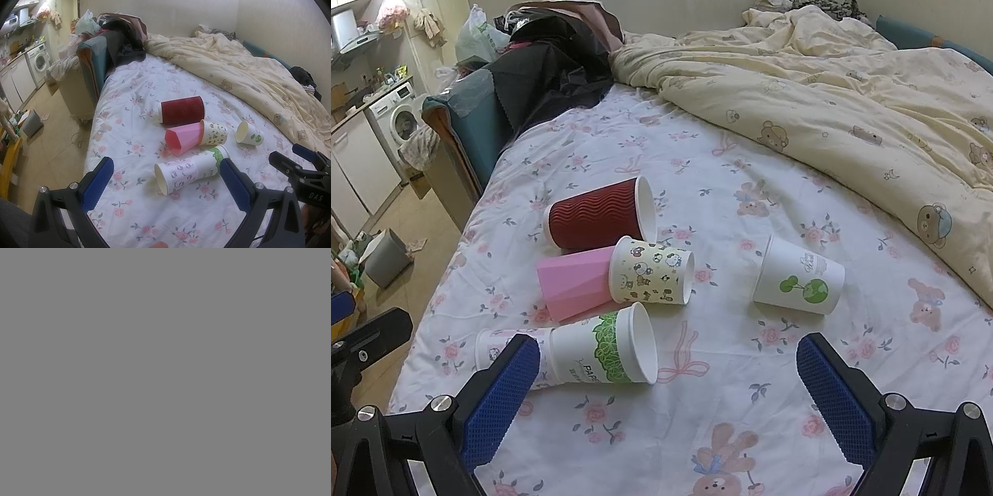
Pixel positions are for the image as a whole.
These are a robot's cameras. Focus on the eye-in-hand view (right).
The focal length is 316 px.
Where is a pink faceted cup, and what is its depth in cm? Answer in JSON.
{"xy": [574, 285], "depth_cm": 29.5}
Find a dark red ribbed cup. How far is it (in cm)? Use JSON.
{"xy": [599, 218], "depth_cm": 34.5}
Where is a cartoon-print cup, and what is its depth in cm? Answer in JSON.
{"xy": [652, 277], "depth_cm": 28.8}
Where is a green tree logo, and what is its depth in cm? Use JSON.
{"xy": [791, 283], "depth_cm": 26.7}
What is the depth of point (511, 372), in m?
0.089
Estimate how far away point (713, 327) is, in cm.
29.7
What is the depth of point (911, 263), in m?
0.290
